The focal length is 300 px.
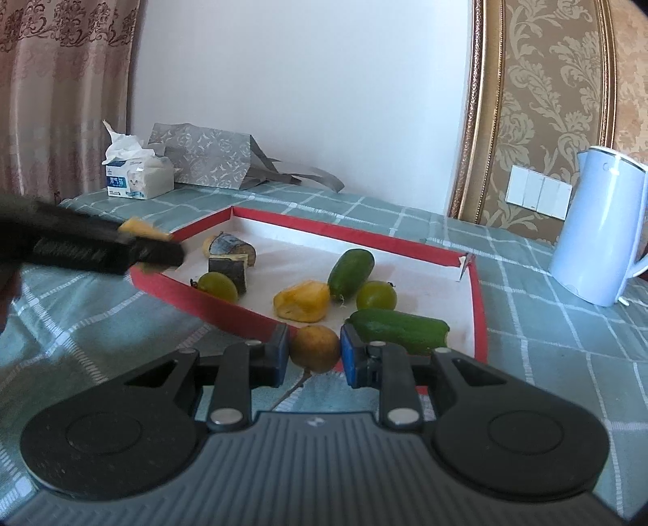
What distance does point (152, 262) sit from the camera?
0.15 meters

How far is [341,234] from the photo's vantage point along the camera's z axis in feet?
1.19

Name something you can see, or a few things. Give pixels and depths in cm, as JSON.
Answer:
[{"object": "small round brown longan", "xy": [314, 347], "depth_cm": 12.4}, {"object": "grey paper bag", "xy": [202, 162], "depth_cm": 59.0}, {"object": "tissue box", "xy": [138, 179], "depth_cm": 49.9}]

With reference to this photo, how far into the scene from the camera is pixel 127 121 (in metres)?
1.04

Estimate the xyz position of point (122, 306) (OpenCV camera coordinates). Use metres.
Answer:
(-0.177, 0.046, 0.236)

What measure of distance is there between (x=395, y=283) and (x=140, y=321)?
0.25m

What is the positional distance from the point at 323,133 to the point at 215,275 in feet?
2.17

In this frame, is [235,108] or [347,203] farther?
[235,108]

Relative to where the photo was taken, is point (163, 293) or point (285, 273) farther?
point (285, 273)

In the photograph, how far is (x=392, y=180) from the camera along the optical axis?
2.511 ft

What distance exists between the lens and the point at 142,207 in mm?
473

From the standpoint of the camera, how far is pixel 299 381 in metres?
0.19

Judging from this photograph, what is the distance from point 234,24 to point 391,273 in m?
0.94

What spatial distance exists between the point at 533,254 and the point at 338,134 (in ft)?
1.87

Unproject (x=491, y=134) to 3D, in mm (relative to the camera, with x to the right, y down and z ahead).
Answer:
(392, -271, 548)

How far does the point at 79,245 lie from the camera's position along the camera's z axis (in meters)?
0.09

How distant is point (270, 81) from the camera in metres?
0.78
